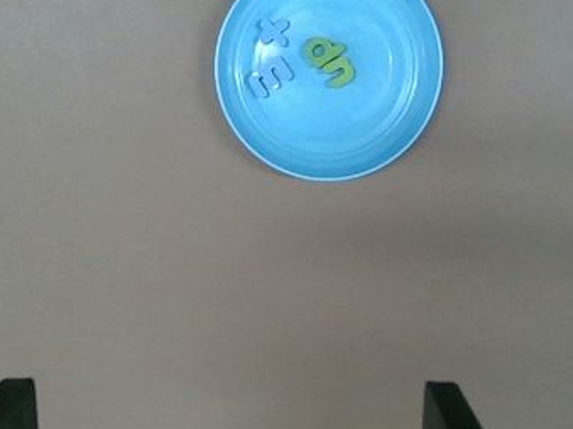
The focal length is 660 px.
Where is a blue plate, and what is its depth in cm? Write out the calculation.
Pixel: (330, 61)
Opposite edges: (215, 65), (443, 65)
Span in pixels = 443 - 215 = 228 px
Real span ≈ 20.1 cm
Depth = focal length * real span / span in pixels = 660 * 20.1 / 228 = 58.2 cm
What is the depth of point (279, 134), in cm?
60.1
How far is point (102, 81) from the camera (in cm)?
60.2
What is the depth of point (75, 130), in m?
0.610
